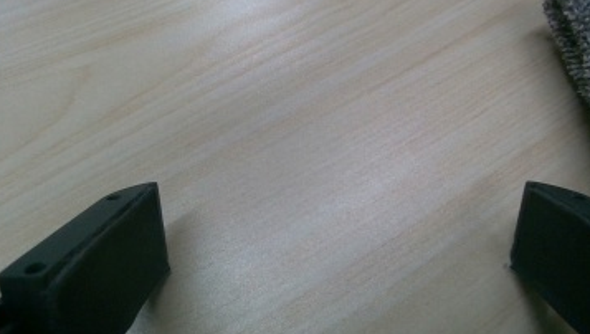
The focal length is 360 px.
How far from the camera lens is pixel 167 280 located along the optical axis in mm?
98

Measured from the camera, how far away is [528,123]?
118 millimetres

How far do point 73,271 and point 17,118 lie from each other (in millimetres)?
92

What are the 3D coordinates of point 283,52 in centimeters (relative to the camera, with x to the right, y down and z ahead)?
(-0.4, -4.3, 13.4)

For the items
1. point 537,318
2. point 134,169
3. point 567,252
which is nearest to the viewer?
point 567,252

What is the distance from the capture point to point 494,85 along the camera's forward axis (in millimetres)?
125

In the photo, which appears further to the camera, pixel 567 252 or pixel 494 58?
pixel 494 58

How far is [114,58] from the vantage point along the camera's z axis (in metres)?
0.133

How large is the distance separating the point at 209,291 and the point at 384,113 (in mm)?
78

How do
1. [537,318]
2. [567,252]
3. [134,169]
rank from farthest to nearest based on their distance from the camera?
[134,169] > [537,318] > [567,252]

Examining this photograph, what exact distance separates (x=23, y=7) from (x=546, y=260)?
197 millimetres

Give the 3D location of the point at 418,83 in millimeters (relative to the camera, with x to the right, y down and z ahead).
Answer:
(44, -29, 126)

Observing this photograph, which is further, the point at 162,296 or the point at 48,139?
the point at 48,139

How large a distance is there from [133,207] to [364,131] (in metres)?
0.074

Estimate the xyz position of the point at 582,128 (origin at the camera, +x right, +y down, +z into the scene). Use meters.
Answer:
(0.097, -0.013, 0.118)

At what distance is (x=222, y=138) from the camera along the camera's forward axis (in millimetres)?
118

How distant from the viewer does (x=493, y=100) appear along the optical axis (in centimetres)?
12.2

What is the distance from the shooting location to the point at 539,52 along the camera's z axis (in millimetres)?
132

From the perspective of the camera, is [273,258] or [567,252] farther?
[273,258]

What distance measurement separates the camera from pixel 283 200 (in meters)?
0.108

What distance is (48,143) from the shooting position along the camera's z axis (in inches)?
4.62

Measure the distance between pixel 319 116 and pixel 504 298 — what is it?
76mm

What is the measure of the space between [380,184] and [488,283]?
40mm
